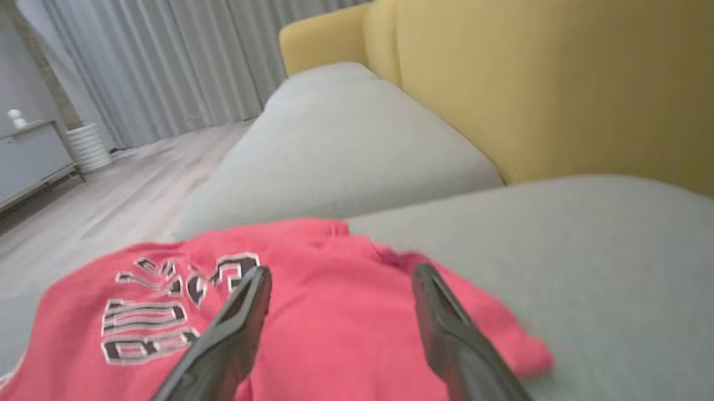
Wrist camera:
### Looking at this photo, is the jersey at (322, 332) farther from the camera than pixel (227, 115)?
no

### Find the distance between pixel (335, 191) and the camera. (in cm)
Maybe 53.7 centimetres.

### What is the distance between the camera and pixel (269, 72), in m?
It's about 3.415 metres away.

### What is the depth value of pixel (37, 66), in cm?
I'd say 267.3 centimetres.

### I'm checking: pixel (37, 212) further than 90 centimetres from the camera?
yes

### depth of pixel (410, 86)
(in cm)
About 131.0 centimetres.

